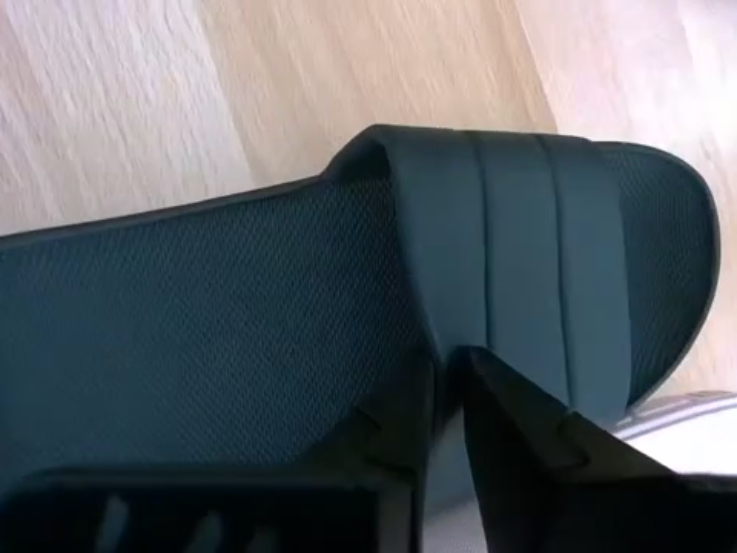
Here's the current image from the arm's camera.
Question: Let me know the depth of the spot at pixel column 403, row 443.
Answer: Somewhere near 6.3 cm.

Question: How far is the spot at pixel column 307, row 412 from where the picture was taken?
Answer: It's roughly 12.9 cm from the lens.

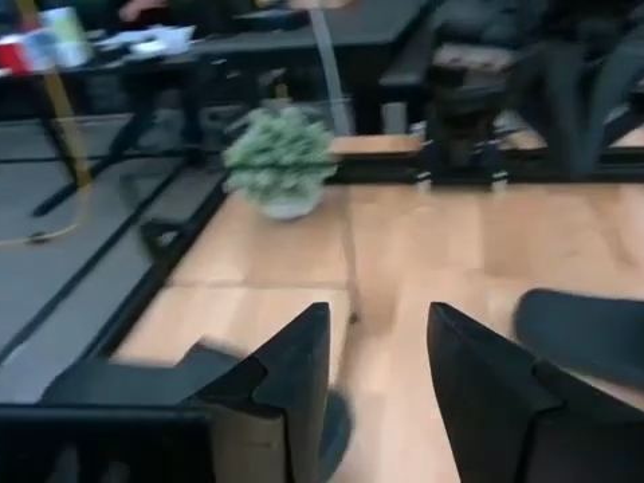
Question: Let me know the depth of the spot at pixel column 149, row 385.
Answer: Somewhere near 33.2 cm.

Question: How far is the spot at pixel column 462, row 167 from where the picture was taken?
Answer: It's roughly 63.2 cm from the lens.

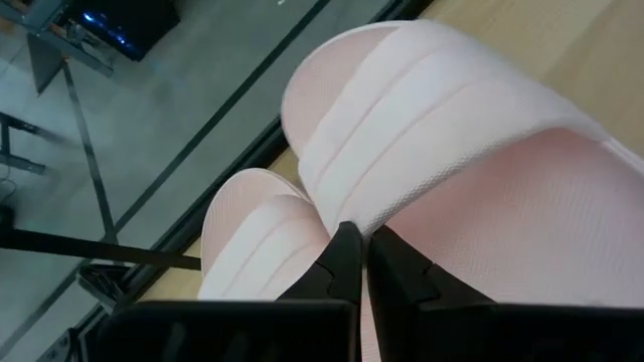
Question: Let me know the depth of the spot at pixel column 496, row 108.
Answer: Somewhere near 10.0 cm.

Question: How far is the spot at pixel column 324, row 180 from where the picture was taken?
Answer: It's roughly 13.4 cm from the lens.

